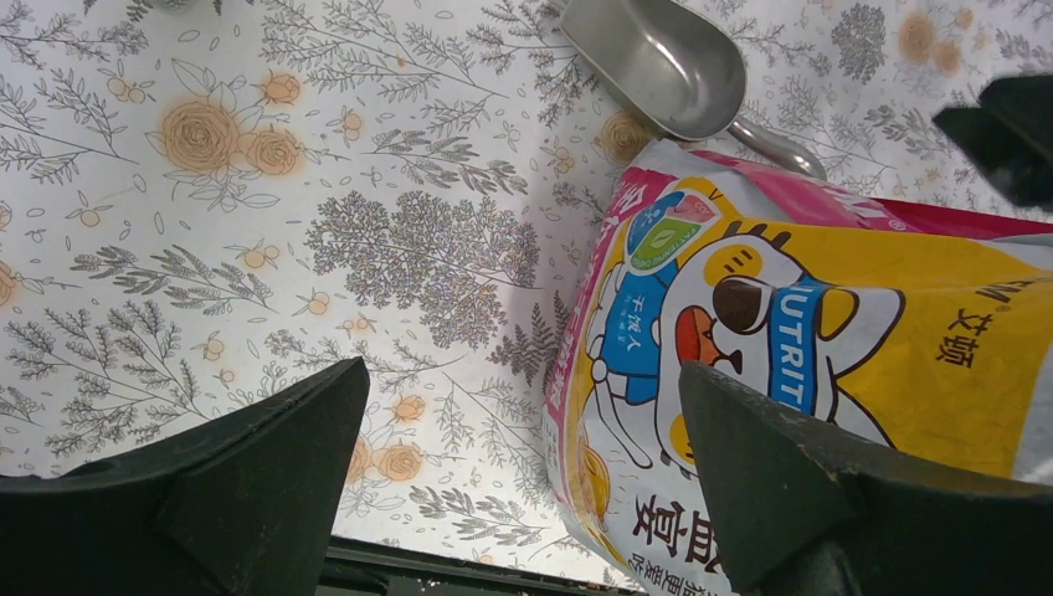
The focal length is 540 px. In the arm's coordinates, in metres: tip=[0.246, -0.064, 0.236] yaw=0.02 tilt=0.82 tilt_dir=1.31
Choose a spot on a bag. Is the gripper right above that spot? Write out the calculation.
Bag: pixel (761, 273)
Going straight down, the gripper lands at: (430, 299)
Error right in the picture ≈ 0.101 m
Error up in the picture ≈ 0.026 m
Picture right, in the arm's axes = (cos(yaw), sin(yaw)) = (cos(0.02), sin(0.02)) = (1.000, 0.020)
Picture up, in the arm's axes = (-sin(yaw), cos(yaw)) = (-0.020, 1.000)
Move = error right · picture right + error up · picture up = 0.101 · (1.000, 0.020) + 0.026 · (-0.020, 1.000) = (0.100, 0.028) m
New position = tip + move = (0.246, -0.064) + (0.100, 0.028) = (0.346, -0.036) m
Length of the move = √(0.100² + 0.028²) = 0.104 m
Lined up (within 0.02 m)? 0.104 ≥ 0.02, so no
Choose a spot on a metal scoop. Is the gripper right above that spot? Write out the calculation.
Metal scoop: pixel (667, 62)
Going straight down, the gripper lands at: (430, 299)
Error right in the picture ≈ 0.173 m
Error up in the picture ≈ 0.173 m
Picture right, in the arm's axes = (cos(yaw), sin(yaw)) = (cos(0.02), sin(0.02)) = (1.000, 0.020)
Picture up, in the arm's axes = (-sin(yaw), cos(yaw)) = (-0.020, 1.000)
Move = error right · picture right + error up · picture up = 0.173 · (1.000, 0.020) + 0.173 · (-0.020, 1.000) = (0.170, 0.176) m
New position = tip + move = (0.246, -0.064) + (0.170, 0.176) = (0.416, 0.112) m
Length of the move = √(0.170² + 0.176²) = 0.245 m
Lined up (within 0.02 m)? 0.245 ≥ 0.02, so no
